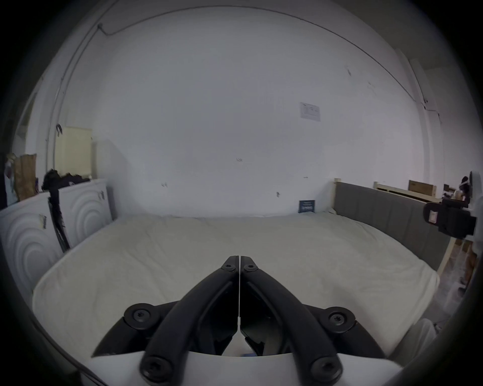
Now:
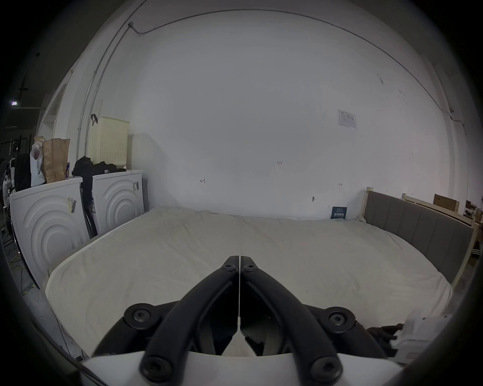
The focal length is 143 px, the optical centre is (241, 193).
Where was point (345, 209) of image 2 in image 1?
[313, 202]
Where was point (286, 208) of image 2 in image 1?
[250, 206]
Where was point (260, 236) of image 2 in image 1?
[221, 237]
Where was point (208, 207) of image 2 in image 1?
[173, 211]
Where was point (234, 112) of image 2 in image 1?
[192, 112]
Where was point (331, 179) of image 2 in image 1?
[296, 173]
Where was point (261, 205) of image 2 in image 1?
[225, 205]
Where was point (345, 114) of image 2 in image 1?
[308, 107]
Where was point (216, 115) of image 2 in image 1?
[175, 116]
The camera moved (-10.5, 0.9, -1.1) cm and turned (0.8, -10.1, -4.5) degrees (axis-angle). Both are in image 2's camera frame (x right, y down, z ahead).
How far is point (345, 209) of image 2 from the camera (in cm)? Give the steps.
Same point in image 1: (313, 202)
Lens distortion: too large to triangulate
Estimated depth ≈ 116.7 cm
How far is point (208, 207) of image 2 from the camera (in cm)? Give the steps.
Same point in image 1: (173, 211)
Lens distortion: too large to triangulate
Estimated depth ≈ 126.1 cm
